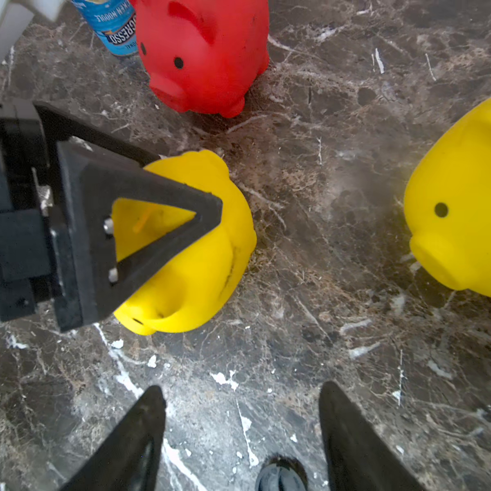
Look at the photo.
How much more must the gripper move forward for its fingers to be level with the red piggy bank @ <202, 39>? 17.1 cm
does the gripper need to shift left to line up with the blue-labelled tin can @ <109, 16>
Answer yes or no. yes
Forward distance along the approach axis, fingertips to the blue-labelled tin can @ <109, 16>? 29.7 cm
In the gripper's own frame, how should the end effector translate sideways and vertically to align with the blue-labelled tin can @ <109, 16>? left by 14.2 cm, then up by 16.0 cm
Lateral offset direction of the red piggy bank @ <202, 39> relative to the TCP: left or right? left
